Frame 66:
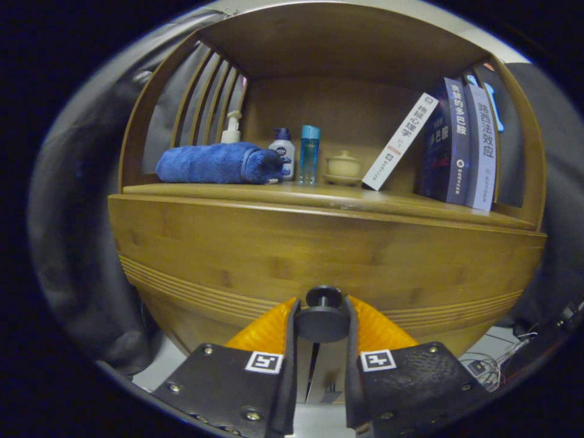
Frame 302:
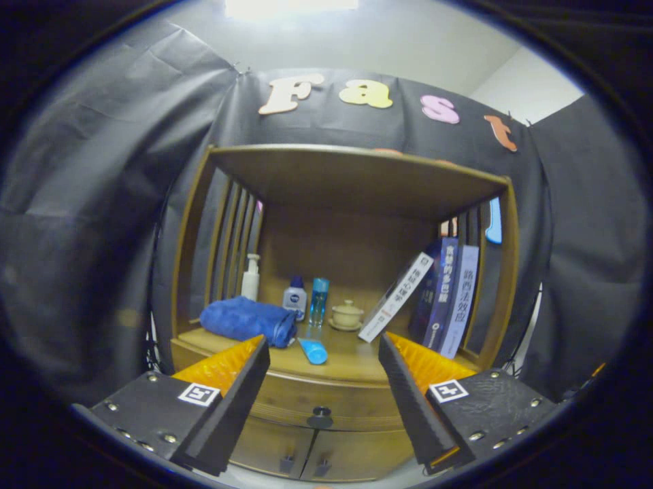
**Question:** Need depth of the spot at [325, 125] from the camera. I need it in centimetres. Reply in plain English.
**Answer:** Approximately 77.2 centimeters.

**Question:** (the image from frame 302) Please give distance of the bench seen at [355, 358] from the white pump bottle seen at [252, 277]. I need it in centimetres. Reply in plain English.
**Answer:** Just about 33.7 centimeters.

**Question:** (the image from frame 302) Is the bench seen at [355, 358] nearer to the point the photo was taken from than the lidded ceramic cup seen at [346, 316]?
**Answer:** Yes

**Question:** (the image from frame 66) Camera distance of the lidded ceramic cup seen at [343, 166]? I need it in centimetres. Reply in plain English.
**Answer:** Maybe 35.7 centimeters.

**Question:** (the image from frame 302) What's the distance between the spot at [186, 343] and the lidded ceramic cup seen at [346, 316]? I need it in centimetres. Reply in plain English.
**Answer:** Roughly 35.0 centimeters.

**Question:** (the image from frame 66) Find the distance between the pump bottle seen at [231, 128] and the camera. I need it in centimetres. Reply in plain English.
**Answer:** It's about 40.1 centimeters away.

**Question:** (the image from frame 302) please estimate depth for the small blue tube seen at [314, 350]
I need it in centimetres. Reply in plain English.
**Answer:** Estimated at 30.3 centimeters.

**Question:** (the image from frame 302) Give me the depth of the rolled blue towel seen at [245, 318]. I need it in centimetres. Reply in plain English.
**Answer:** It's 34.9 centimeters away.

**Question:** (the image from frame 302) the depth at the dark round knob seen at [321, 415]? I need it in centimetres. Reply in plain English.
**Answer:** Around 22.9 centimeters.

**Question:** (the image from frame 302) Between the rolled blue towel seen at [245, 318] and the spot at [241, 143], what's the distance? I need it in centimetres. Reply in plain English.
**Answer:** Somewhere around 78.3 centimeters.

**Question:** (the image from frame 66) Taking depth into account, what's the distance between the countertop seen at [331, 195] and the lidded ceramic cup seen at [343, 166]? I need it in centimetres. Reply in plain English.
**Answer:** Around 23.9 centimeters, point to point.

